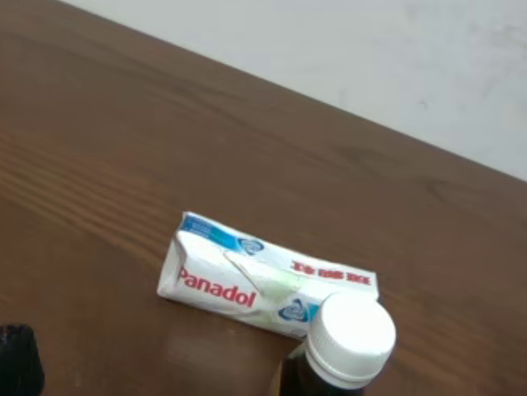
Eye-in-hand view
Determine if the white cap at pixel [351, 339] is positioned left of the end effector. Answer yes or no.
no
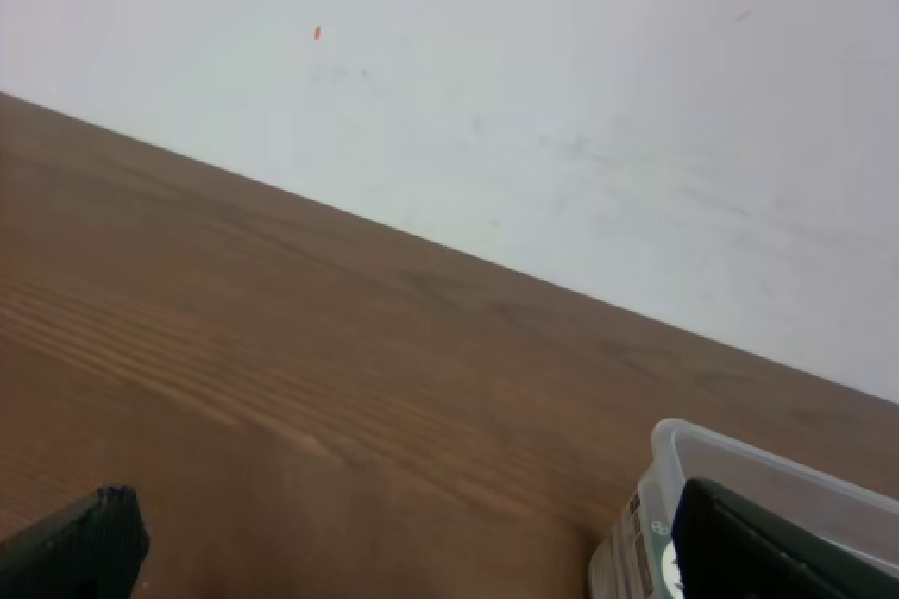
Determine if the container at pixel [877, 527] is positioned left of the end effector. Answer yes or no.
no
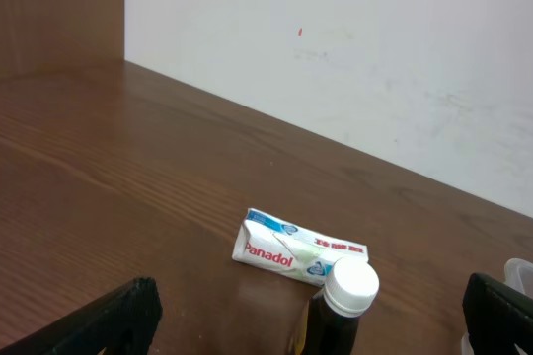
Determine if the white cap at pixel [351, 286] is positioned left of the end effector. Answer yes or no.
no
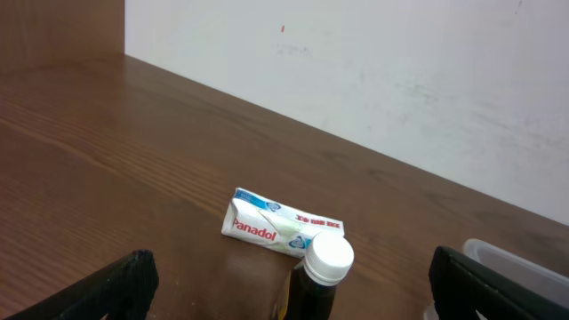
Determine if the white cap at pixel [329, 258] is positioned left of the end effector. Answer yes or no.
no
